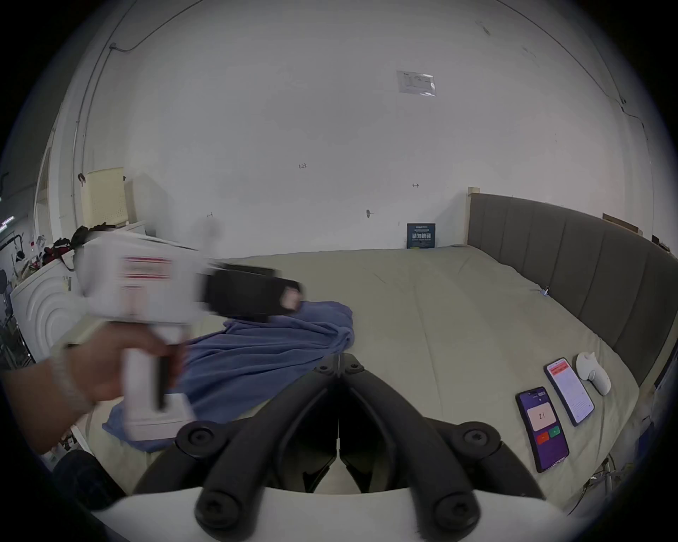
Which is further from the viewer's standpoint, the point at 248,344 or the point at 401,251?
the point at 401,251

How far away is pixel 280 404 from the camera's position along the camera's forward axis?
0.206 feet

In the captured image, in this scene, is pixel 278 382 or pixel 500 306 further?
pixel 500 306

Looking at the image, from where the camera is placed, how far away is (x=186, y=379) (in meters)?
0.28

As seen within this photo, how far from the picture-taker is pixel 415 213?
1056 mm

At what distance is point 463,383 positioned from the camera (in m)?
0.28

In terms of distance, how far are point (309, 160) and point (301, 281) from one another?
0.68 m

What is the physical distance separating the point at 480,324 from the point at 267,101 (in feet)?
4.56

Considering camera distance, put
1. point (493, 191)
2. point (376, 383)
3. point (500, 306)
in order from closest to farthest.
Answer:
point (376, 383) → point (500, 306) → point (493, 191)

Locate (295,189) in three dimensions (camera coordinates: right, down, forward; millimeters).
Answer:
(-238, -447, 1024)

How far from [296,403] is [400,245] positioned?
114.1 cm

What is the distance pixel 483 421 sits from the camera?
19.8cm

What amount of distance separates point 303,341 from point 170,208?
144.8 centimetres

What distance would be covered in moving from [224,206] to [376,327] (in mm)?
1127

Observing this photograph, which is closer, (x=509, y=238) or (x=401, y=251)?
(x=509, y=238)

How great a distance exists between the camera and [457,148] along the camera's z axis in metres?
0.89

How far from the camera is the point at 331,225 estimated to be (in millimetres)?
1095

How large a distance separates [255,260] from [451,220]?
3.775 feet

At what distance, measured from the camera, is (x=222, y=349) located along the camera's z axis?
364 millimetres

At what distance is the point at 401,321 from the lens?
0.46m

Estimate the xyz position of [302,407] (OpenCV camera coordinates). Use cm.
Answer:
(-1.4, 5.1, 6.3)

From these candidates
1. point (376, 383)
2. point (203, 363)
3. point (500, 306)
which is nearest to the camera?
point (376, 383)

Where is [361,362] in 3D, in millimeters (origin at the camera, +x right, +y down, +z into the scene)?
(43, 175, 357)
